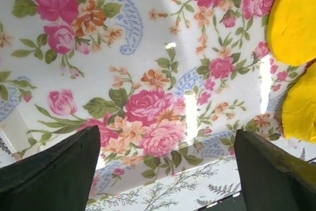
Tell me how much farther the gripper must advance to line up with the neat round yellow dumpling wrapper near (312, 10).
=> Something like 0.081 meters.
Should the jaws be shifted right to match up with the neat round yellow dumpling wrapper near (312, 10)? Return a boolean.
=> true
